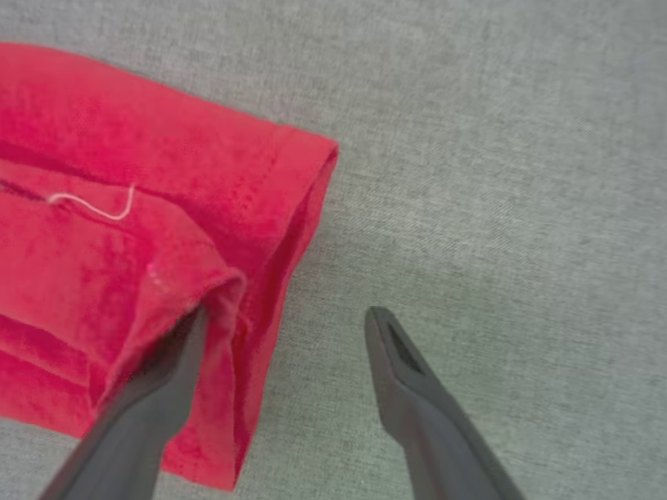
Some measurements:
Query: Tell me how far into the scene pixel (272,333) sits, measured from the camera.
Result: ~12.3cm.
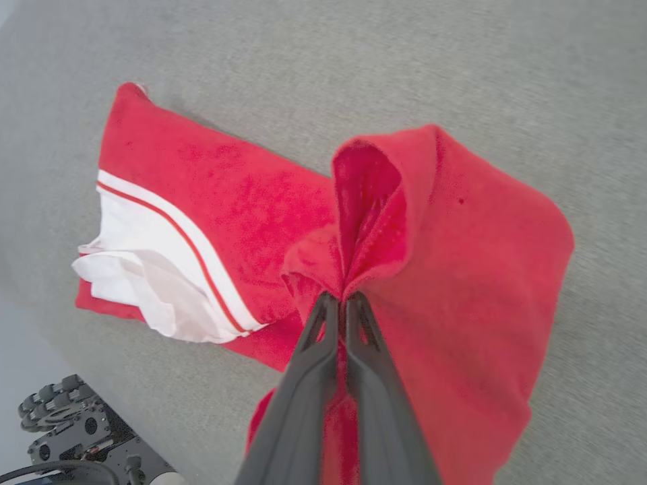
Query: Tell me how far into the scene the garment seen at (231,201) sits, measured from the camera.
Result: ~21.1cm.
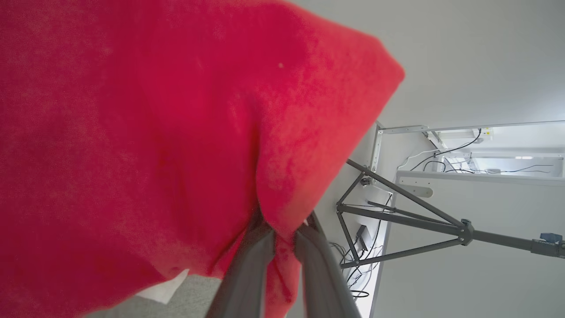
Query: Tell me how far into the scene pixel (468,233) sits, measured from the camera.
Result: ~48.7cm.
